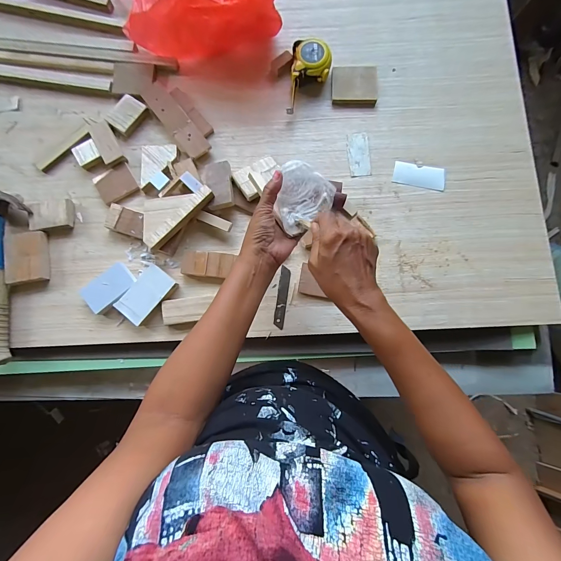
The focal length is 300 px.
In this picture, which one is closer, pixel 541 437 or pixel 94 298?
pixel 94 298

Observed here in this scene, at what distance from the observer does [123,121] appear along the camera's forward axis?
545 millimetres

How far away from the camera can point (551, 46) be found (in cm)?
130.2

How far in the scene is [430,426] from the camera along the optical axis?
0.970 feet

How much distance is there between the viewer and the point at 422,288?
1.666 ft

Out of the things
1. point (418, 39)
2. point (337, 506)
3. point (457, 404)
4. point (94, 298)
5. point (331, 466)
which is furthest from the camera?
point (418, 39)

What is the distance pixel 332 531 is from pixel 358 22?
75.4cm

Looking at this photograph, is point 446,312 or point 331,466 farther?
point 446,312

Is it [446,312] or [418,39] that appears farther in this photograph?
[418,39]

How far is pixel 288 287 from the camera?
0.512m

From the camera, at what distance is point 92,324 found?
0.500 meters

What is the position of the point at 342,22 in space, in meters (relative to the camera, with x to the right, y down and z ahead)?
(0.116, -0.485, 0.573)

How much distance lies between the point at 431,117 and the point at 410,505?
59.8 cm

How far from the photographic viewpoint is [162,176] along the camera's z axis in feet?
1.701

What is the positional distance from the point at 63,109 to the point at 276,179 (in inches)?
19.04

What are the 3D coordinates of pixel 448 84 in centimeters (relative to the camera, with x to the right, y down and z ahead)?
(30.9, -35.9, 55.9)

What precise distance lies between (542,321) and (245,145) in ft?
1.908

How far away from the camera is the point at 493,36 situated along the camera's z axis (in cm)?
55.9

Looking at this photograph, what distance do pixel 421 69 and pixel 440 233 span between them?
312 mm

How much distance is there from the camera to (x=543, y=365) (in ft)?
1.764

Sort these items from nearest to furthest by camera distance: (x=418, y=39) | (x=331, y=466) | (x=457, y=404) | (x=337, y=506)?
(x=337, y=506), (x=331, y=466), (x=457, y=404), (x=418, y=39)

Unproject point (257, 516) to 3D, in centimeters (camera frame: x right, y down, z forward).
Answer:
(-1.3, 13.3, 17.1)

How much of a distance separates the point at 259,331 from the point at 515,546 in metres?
0.360
